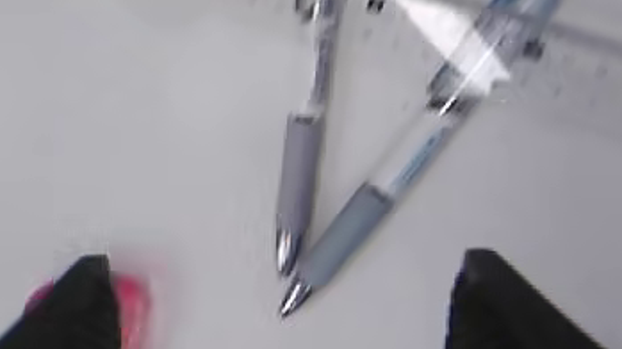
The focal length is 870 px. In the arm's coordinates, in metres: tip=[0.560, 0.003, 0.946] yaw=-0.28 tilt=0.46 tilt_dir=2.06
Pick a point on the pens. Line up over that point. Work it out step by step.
Pens: pixel (316, 95)
Going straight down, the gripper lands at: (436, 126)
Gap right in the image ≈ -0.039 m
Gap up in the image ≈ 0.009 m
Image right, in the arm's axes = (cos(yaw), sin(yaw)) = (cos(-0.28), sin(-0.28)) = (0.961, -0.276)
Image up, in the arm's axes = (-sin(yaw), cos(yaw)) = (0.276, 0.961)
Move = gap right * image right + gap up * image up = -0.039 * (0.961, -0.276) + 0.009 * (0.276, 0.961) = (-0.035, 0.019) m
Target = tip + move = (0.560, 0.003) + (-0.035, 0.019) = (0.525, 0.022) m
Distance to move = sqrt((-0.035)^2 + 0.019^2) = 0.040 m
Already lined up (within 0.02 m)? 0.040 >= 0.02, so no
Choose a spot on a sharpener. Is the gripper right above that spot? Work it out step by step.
Sharpener: pixel (134, 316)
Going straight down, the gripper lands at: (436, 126)
Gap right in the image ≈ -0.103 m
Gap up in the image ≈ -0.070 m
Image right, in the arm's axes = (cos(yaw), sin(yaw)) = (cos(-0.28), sin(-0.28)) = (0.961, -0.276)
Image up, in the arm's axes = (-sin(yaw), cos(yaw)) = (0.276, 0.961)
Move = gap right * image right + gap up * image up = -0.103 * (0.961, -0.276) + (-0.070) * (0.276, 0.961) = (-0.118, -0.039) m
Target = tip + move = (0.560, 0.003) + (-0.118, -0.039) = (0.442, -0.036) m
Distance to move = sqrt((-0.118)^2 + (-0.039)^2) = 0.124 m
Lined up (within 0.02 m)? 0.124 >= 0.02, so no
